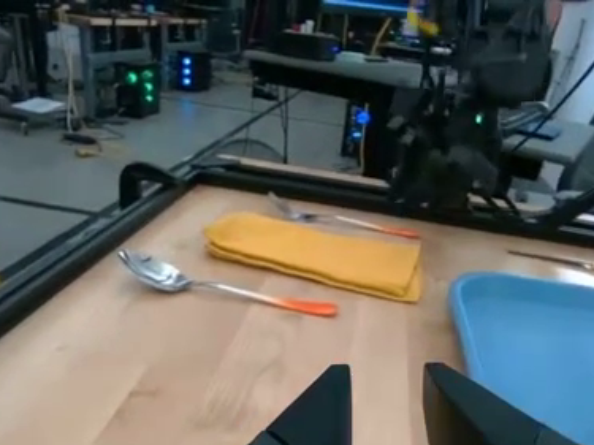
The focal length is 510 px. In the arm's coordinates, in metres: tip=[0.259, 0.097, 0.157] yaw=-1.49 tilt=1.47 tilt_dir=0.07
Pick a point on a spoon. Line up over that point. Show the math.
Spoon: pixel (222, 285)
Spot straight below the gripper: below the picture
Offset right in the picture ~ -0.100 m
Offset up in the picture ~ 0.344 m
Picture right, in the arm's axes = (cos(yaw), sin(yaw)) = (cos(-1.49), sin(-1.49)) = (0.081, -0.997)
Picture up, in the arm's axes = (-sin(yaw), cos(yaw)) = (0.997, 0.081)
Move = offset right * picture right + offset up * picture up = -0.100 * (0.081, -0.997) + 0.344 * (0.997, 0.081) = (0.335, 0.128) m
Target = tip + move = (0.259, 0.097) + (0.335, 0.128) = (0.594, 0.225) m
Length of the move = sqrt(0.335**2 + 0.128**2) = 0.359 m
Lined up before moving (within 0.02 m)? 0.359 >= 0.02, so no
